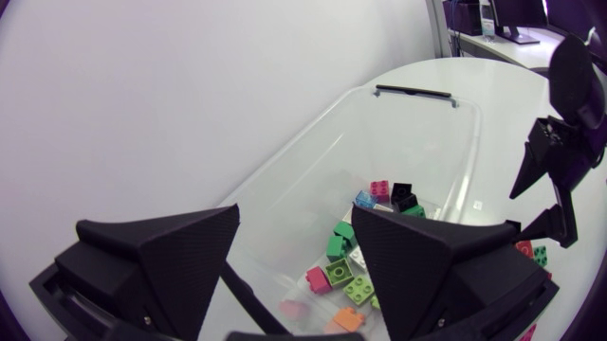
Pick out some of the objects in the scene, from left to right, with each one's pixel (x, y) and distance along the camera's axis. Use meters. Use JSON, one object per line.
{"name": "clear plastic bin", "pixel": [290, 207], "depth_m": 0.249}
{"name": "pink toy brick", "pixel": [319, 283], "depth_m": 0.239}
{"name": "green toy brick", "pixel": [337, 245], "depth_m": 0.274}
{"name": "green toy brick", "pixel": [338, 273], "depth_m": 0.257}
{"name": "green toy brick", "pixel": [344, 229], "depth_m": 0.289}
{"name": "orange toy brick", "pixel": [347, 318], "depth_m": 0.190}
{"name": "white toy brick", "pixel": [356, 256], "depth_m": 0.259}
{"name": "green toy brick", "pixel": [359, 289], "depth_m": 0.223}
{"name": "blue toy brick", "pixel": [364, 199], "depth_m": 0.320}
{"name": "pink toy brick", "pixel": [379, 189], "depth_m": 0.330}
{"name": "green toy brick", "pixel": [417, 210], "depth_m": 0.260}

